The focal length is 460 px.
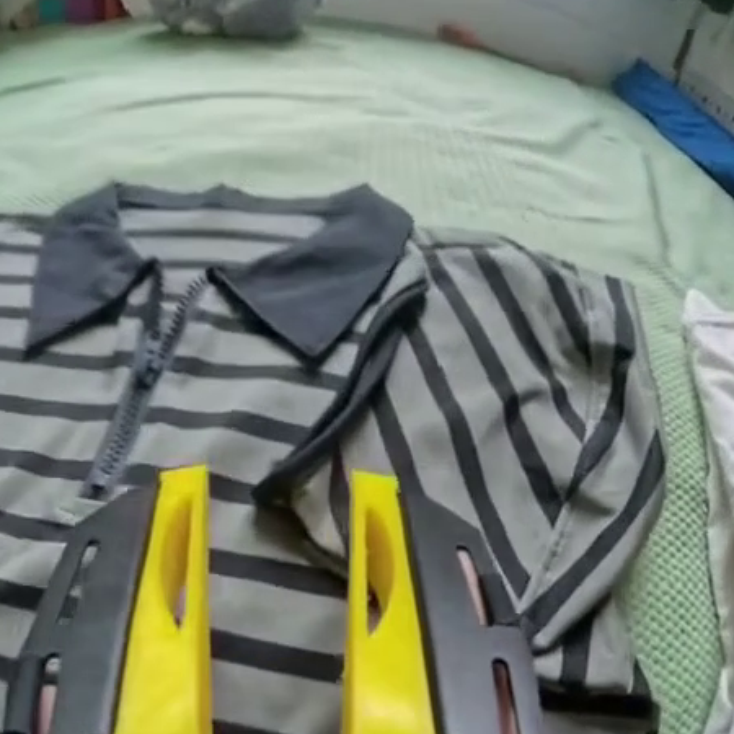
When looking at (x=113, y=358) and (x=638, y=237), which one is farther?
(x=638, y=237)

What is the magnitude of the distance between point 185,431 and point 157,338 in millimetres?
74

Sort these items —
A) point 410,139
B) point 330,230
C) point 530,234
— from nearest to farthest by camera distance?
point 330,230 < point 530,234 < point 410,139

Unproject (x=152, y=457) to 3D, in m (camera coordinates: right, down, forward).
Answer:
(-0.113, 0.044, 0.220)

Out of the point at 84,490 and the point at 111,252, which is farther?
the point at 111,252

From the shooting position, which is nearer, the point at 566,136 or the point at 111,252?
the point at 111,252

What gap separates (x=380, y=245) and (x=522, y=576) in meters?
0.25

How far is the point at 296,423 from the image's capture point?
0.25 m

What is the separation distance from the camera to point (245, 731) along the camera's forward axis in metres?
0.14

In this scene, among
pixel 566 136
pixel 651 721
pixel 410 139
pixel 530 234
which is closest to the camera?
pixel 651 721

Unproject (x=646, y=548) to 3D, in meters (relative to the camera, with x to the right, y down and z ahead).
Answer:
(0.175, 0.097, 0.239)

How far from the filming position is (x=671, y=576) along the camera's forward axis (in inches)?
9.11

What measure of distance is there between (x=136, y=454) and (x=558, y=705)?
9.85 inches

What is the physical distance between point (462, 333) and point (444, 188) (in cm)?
23.5

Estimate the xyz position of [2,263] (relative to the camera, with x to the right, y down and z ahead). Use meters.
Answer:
(-0.299, -0.109, 0.312)

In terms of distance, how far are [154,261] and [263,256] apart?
0.08 m

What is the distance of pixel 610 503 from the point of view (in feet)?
0.71

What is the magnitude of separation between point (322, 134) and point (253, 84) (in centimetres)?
29.5

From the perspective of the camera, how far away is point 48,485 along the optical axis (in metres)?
0.20

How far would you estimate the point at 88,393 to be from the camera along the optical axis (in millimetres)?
244

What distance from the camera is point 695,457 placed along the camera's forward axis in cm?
28.9

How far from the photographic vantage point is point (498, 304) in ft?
1.03

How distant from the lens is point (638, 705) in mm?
165
